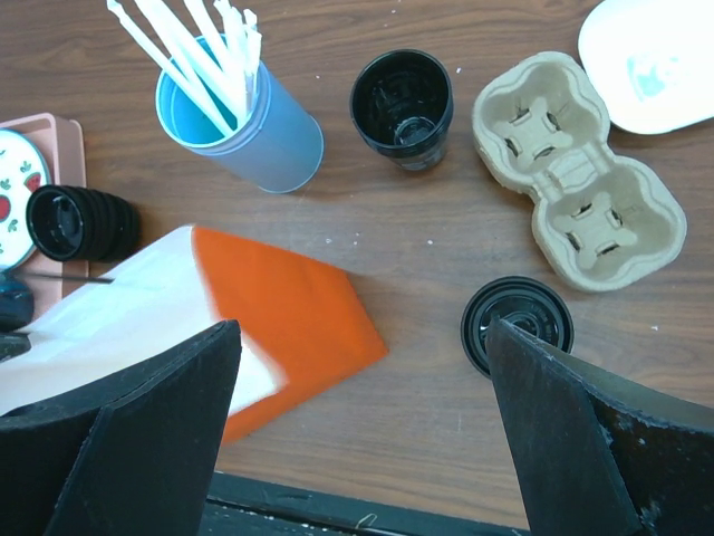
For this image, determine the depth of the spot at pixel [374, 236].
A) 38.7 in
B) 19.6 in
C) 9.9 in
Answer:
B) 19.6 in
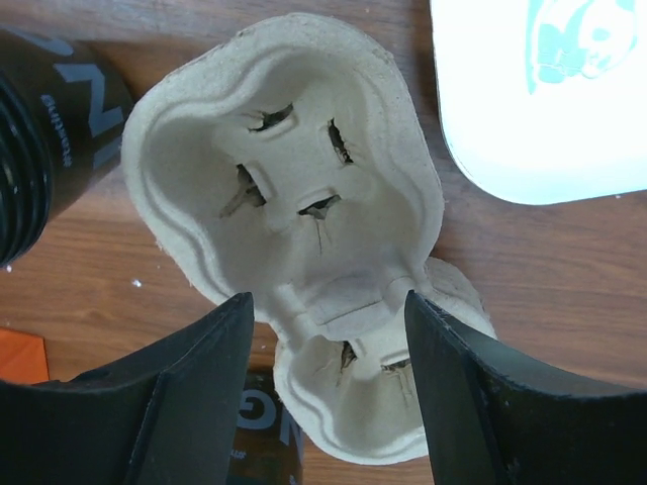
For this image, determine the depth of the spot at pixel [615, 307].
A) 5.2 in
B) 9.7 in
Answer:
B) 9.7 in
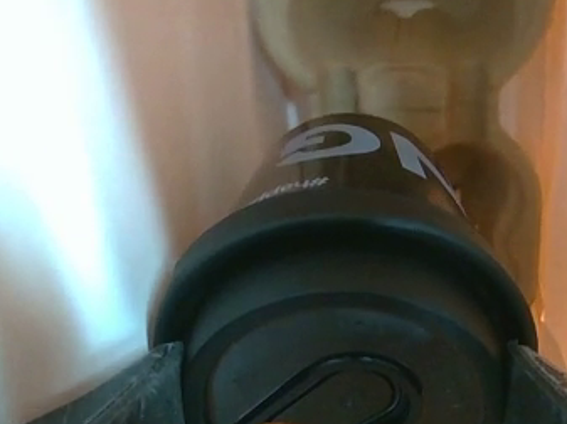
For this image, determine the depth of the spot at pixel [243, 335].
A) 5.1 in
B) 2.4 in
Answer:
A) 5.1 in
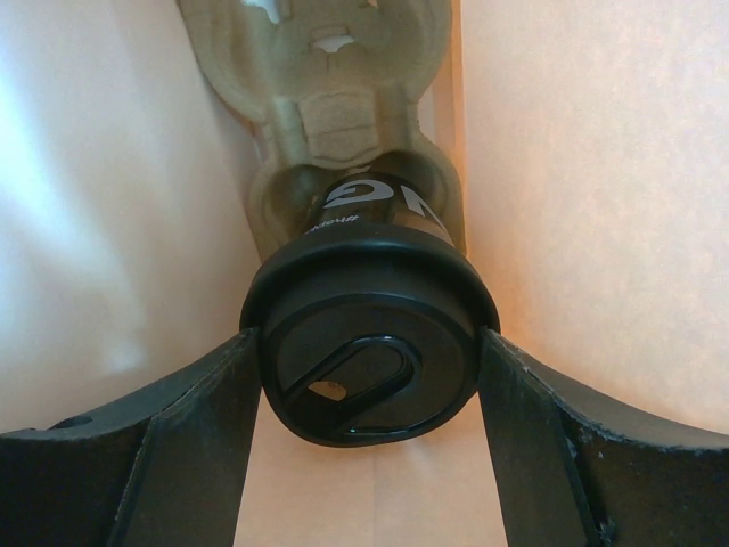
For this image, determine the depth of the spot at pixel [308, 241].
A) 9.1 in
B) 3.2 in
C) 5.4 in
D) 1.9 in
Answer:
C) 5.4 in
